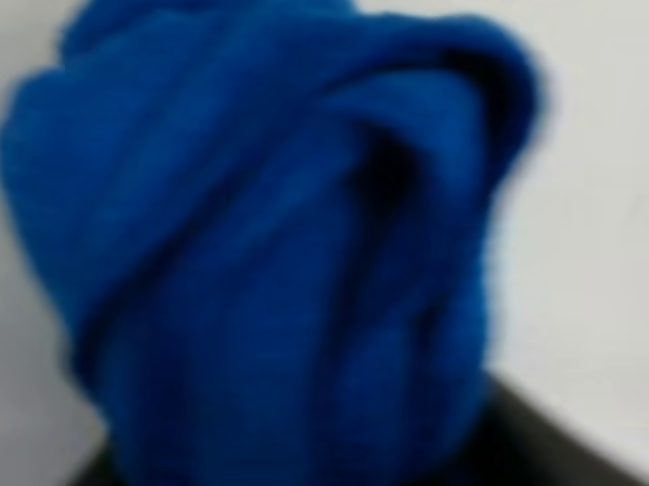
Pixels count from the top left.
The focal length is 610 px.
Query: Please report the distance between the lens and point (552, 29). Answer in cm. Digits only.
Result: 13.0
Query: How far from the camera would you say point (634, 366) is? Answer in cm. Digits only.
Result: 12.7
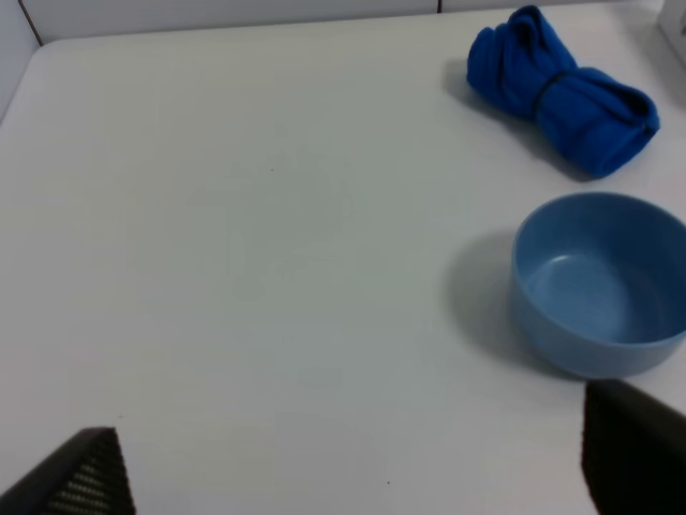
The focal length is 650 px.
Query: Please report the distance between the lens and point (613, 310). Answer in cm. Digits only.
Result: 41.5
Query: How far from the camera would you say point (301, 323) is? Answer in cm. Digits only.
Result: 41.8
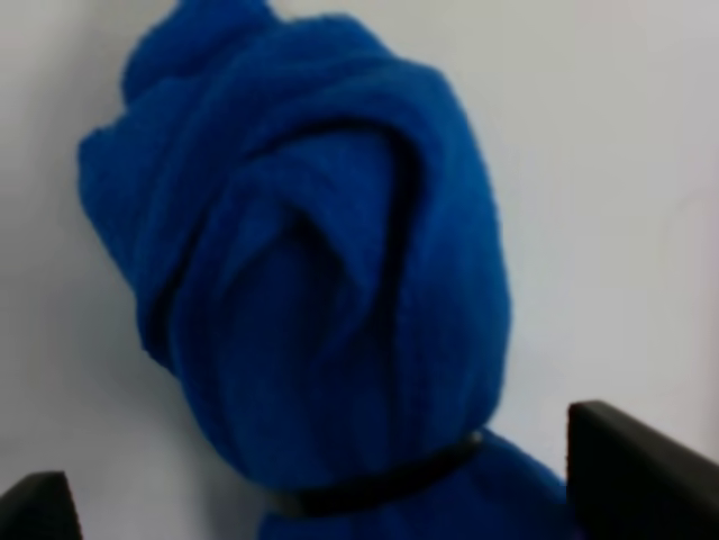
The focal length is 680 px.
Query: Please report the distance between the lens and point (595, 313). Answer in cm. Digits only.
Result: 16.1
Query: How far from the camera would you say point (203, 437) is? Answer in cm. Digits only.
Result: 13.5
